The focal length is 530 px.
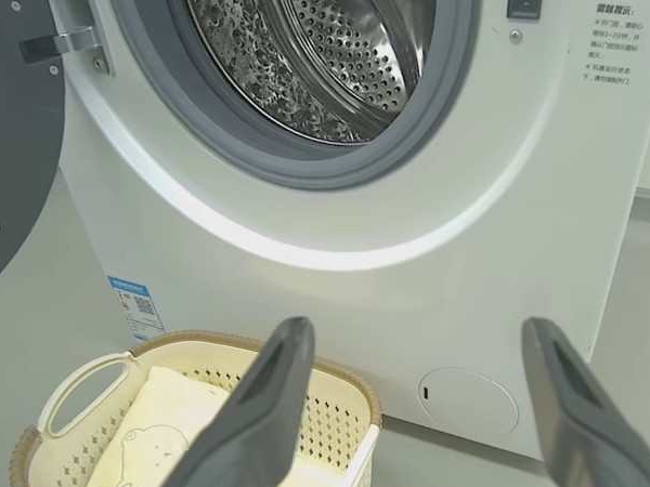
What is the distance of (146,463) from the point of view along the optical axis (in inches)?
19.10

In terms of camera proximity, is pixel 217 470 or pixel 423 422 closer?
pixel 217 470

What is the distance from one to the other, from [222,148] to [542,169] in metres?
0.30

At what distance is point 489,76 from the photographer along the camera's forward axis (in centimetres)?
39.3

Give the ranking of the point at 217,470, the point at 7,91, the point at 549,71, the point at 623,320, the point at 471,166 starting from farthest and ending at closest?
the point at 623,320
the point at 7,91
the point at 471,166
the point at 549,71
the point at 217,470

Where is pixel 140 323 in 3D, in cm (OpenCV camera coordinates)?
(-23.9, 10.5, 71.7)

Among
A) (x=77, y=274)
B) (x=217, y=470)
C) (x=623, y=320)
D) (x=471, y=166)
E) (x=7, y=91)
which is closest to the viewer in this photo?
(x=217, y=470)

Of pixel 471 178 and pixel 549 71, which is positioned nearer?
pixel 549 71

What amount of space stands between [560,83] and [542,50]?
0.03 metres

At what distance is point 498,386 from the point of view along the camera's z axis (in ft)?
1.63

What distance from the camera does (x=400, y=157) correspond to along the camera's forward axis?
449 mm

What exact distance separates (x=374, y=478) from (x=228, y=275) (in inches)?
10.84

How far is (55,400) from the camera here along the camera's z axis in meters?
0.49

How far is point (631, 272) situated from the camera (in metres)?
0.85

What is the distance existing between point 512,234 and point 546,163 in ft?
0.20

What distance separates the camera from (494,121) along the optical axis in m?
0.40

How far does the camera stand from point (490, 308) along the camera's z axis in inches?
18.03

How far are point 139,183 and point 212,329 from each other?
0.18 metres

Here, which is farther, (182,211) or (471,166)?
(182,211)

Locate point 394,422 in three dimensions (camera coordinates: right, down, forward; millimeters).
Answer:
(83, 218, 622)

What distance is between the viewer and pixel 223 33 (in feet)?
2.20

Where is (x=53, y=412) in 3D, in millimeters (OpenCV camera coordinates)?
(-243, 152, 489)

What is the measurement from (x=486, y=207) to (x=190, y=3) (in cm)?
36.8
